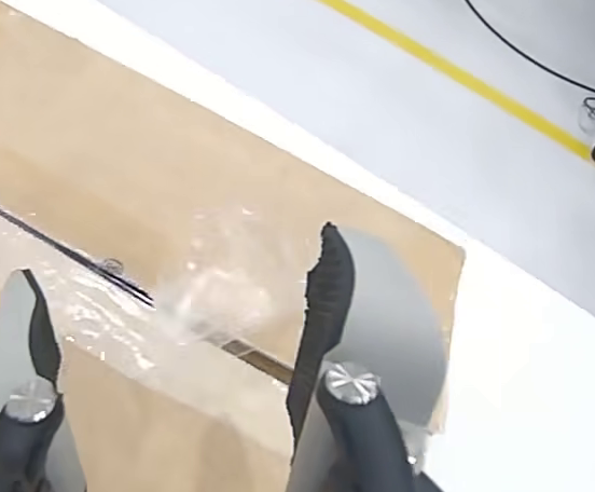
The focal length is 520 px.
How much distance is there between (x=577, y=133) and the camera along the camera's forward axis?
2.127m

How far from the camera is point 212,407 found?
202 millimetres

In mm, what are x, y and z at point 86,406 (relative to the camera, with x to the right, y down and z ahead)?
(-81, 61, 182)

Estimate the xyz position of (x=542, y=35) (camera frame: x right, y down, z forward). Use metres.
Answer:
(1.087, -0.947, 2.513)

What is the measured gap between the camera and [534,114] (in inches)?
82.38

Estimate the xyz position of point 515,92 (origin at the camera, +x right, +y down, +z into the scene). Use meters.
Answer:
(0.820, -0.588, 2.134)

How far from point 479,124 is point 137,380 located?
6.279 feet

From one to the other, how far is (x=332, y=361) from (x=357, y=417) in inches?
0.53

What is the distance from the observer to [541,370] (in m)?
0.502

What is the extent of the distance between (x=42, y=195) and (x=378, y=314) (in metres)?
0.182

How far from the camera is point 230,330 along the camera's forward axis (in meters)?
0.222

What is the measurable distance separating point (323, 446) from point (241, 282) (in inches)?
6.24

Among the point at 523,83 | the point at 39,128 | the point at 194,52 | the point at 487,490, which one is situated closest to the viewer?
the point at 39,128

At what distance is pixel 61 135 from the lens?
239 millimetres

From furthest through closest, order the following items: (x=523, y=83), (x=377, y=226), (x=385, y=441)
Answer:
(x=523, y=83) → (x=377, y=226) → (x=385, y=441)

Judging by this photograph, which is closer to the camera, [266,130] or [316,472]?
[316,472]

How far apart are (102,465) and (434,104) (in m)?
1.887

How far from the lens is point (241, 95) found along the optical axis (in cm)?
54.1

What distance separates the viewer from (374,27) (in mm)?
2032

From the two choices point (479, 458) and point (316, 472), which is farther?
point (479, 458)

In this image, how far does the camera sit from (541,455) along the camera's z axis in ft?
1.485

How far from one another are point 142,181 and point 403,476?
0.665ft

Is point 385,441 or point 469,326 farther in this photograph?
point 469,326
